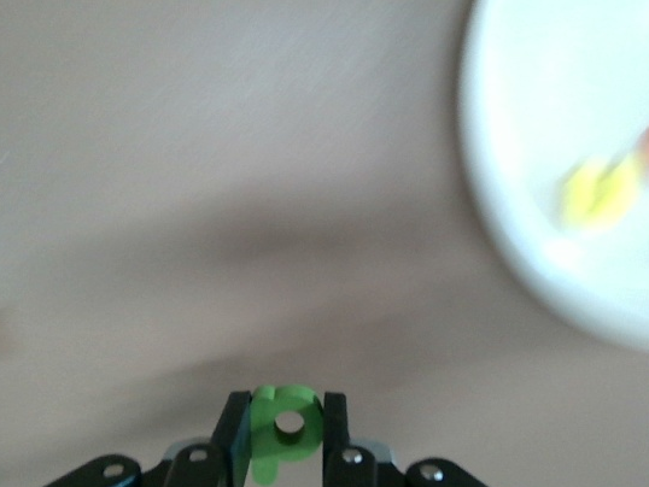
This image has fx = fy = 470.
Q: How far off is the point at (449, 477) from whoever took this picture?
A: 4.2 inches
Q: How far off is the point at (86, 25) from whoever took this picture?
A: 7.0 inches
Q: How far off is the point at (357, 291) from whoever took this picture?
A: 7.8 inches
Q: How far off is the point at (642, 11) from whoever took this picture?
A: 7.1 inches
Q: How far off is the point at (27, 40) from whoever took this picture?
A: 7.0 inches
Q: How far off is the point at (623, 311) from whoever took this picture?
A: 7.5 inches
